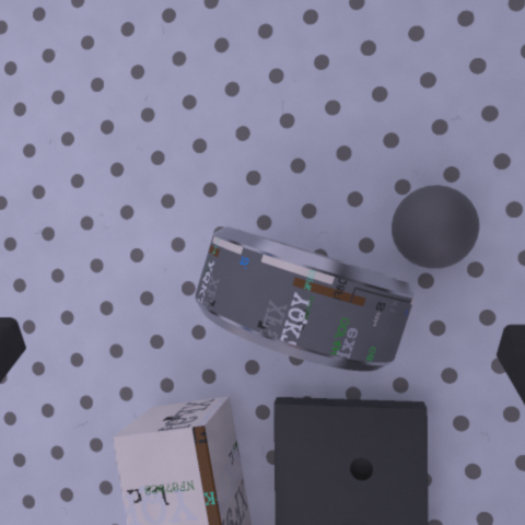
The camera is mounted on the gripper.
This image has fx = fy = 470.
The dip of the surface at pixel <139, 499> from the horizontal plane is 0°.
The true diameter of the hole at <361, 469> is 0.01 metres.
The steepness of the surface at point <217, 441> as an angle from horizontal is 90°.
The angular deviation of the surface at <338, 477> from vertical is 90°.
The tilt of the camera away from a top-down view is 10°.
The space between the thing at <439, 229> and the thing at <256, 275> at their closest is 0.01 metres.
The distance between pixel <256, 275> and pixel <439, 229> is 0.08 metres.
